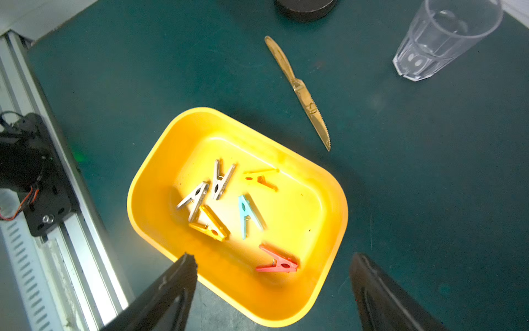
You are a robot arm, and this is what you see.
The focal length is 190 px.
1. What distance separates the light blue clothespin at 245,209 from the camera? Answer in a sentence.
Seen from the camera, the light blue clothespin at 245,209 lies at a depth of 27.4 centimeters.
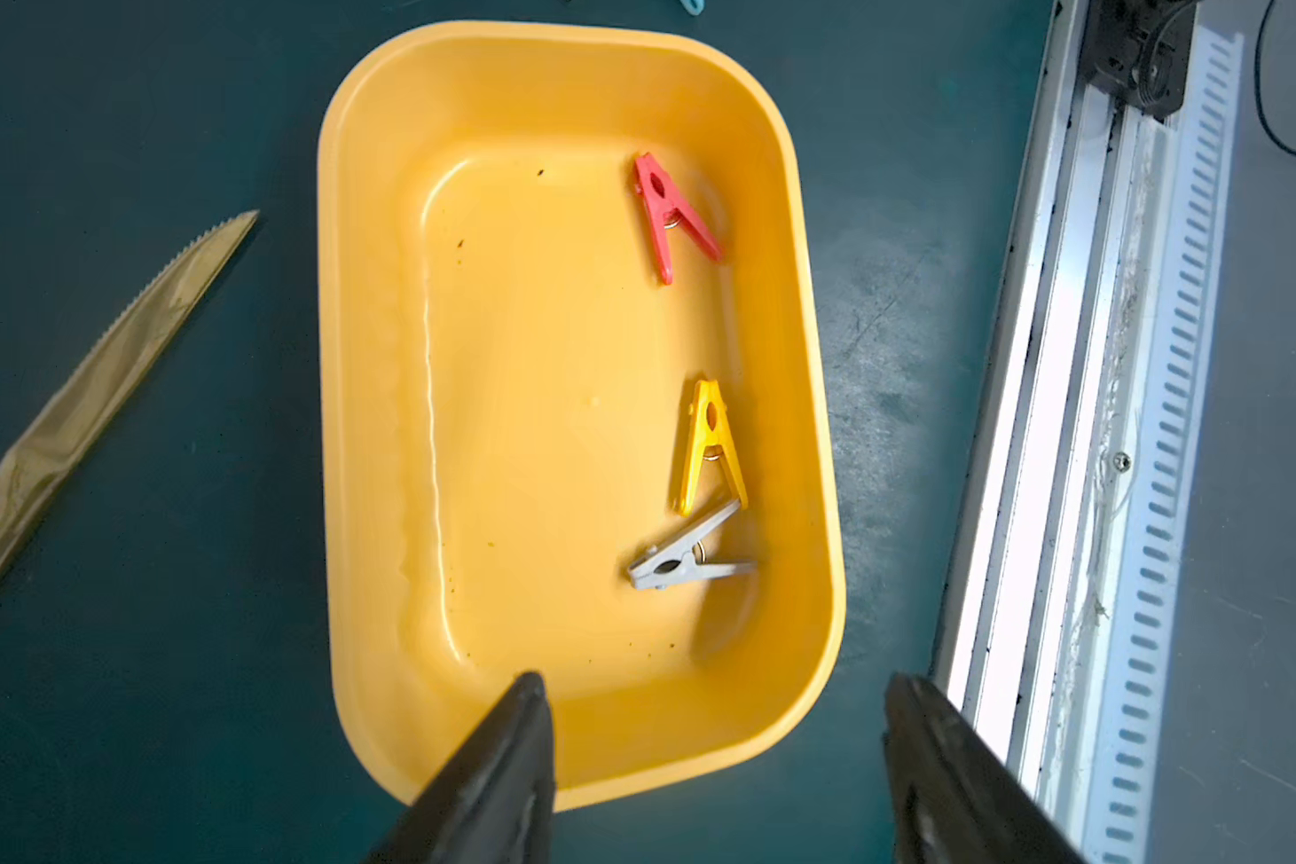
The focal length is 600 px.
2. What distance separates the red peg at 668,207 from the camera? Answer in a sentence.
Seen from the camera, the red peg at 668,207 lies at a depth of 26.9 centimeters.
